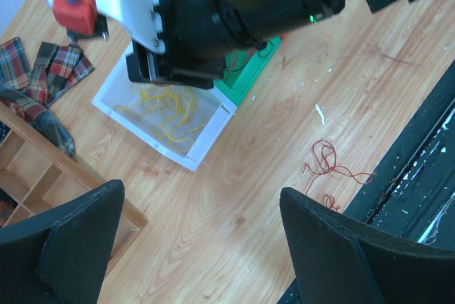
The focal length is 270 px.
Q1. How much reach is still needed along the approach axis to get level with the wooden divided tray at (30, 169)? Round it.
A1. Around 20 centimeters to go.

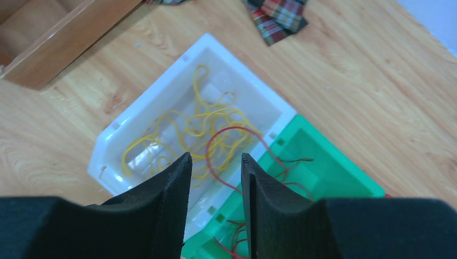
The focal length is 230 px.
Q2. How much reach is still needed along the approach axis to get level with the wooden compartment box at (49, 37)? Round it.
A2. Around 13 centimeters to go.

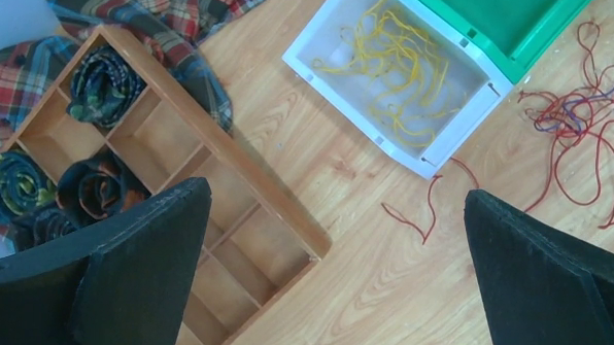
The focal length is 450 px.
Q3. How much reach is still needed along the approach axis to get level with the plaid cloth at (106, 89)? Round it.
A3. Around 25 centimeters to go.

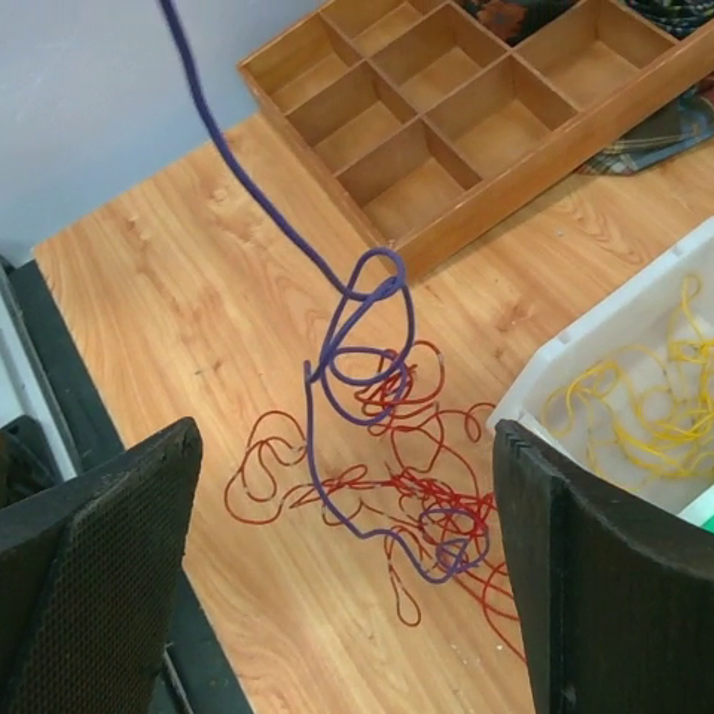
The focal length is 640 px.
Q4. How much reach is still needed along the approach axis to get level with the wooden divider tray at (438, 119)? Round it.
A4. Around 38 centimeters to go.

